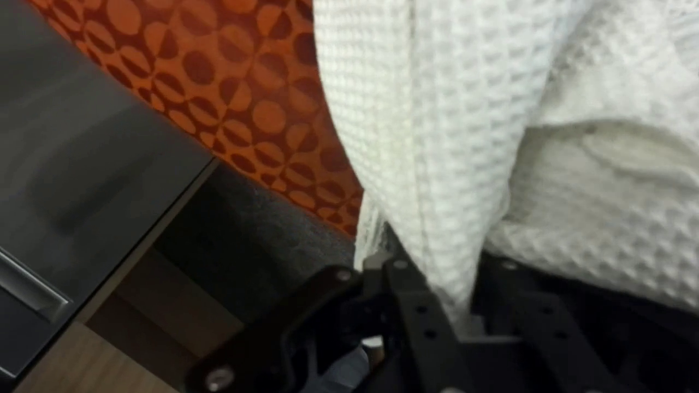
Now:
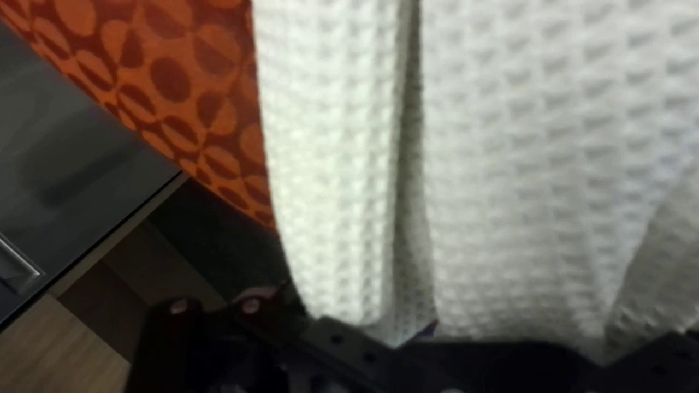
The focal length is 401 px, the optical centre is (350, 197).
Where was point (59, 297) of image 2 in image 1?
[87, 322]
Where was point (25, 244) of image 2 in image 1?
[50, 275]
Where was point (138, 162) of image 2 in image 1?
[142, 187]
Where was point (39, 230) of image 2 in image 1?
[61, 260]
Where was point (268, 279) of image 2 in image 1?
[274, 289]
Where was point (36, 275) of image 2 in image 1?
[65, 303]
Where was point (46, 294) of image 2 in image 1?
[75, 321]
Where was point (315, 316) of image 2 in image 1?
moved
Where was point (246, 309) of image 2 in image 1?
on the gripper
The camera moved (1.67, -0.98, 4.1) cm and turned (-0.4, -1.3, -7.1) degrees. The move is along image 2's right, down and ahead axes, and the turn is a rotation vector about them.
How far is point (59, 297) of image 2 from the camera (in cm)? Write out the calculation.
Match in image 1: (87, 322)
Lens distortion: small
Without the rotation = (87, 322) rotated by (0.4, 1.3, 7.1) degrees = (87, 285)
Disparity in x = 87 − 59 = 28 px
Pixels from centre = 87 − 350 = -263 px
Depth = (focal length × move right − pixels from centre × move ahead) ÷ disparity = (401 × 1.67 − (-263) × 4.1) ÷ 28 = (669.67 − (-1078.3)) ÷ 28 = 1747.97 ÷ 28 = 62.4 cm
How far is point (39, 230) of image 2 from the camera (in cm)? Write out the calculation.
Match in image 1: (61, 260)
Lens distortion: small
Without the rotation = (61, 260) rotated by (0.4, 1.3, 7.1) degrees = (70, 221)
Disparity in x = 70 − 39 = 31 px
Pixels from centre = 70 − 350 = -280 px
Depth = (focal length × move right − pixels from centre × move ahead) ÷ disparity = (401 × 1.67 − (-280) × 4.1) ÷ 31 = (669.67 − (-1148)) ÷ 31 = 1817.67 ÷ 31 = 58.6 cm
